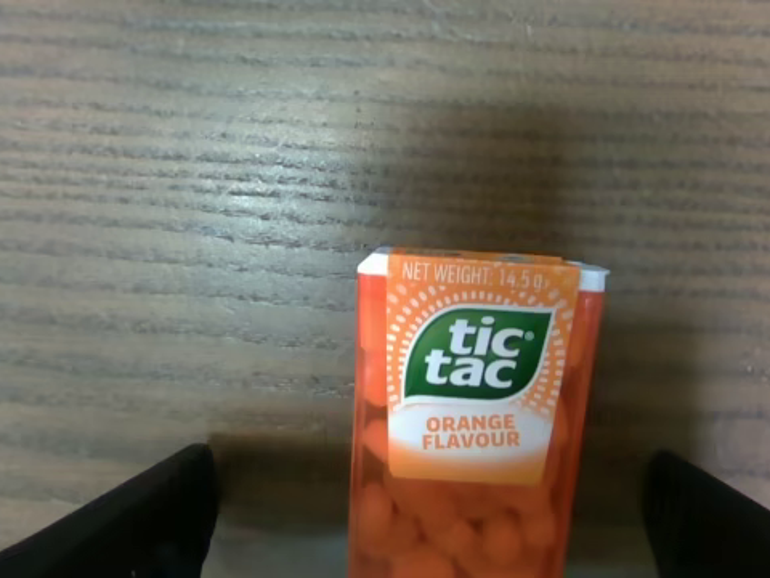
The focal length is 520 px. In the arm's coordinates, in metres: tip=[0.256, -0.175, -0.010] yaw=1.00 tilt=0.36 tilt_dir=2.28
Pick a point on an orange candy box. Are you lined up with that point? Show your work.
Orange candy box: pixel (478, 421)
Where the gripper would land: (421, 480)
Error right in the picture ≈ 0.008 m
Error up in the picture ≈ 0.019 m
Picture right, in the arm's axes = (cos(yaw), sin(yaw)) = (cos(1.00), sin(1.00)) = (0.540, 0.841)
Picture up, in the arm's axes = (-sin(yaw), cos(yaw)) = (-0.841, 0.540)
Move = error right × picture right + error up × picture up = 0.008 × (0.540, 0.841) + 0.019 × (-0.841, 0.540) = (-0.012, 0.017) m
New position = tip + move = (0.256, -0.175) + (-0.012, 0.017) = (0.244, -0.158) m
Length of the move = √((-0.012)² + 0.017²) = 0.021 m
Lined up (within 0.02 m)? 0.021 ≥ 0.02, so no
